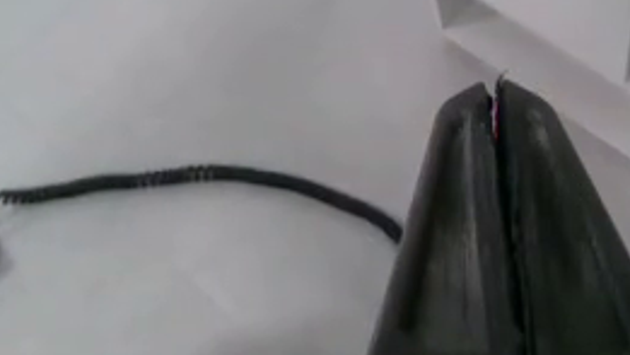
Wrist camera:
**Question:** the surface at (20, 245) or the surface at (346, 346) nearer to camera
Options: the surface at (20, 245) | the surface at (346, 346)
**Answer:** the surface at (346, 346)

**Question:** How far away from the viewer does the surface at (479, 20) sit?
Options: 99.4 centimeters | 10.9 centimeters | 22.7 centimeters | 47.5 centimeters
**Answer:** 99.4 centimeters

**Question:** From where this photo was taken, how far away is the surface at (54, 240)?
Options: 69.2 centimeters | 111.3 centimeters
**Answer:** 111.3 centimeters

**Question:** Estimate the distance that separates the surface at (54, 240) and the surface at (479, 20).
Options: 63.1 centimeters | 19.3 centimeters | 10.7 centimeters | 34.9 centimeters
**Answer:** 63.1 centimeters

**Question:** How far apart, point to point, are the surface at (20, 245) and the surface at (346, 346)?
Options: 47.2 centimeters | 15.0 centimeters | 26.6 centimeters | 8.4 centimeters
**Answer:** 47.2 centimeters

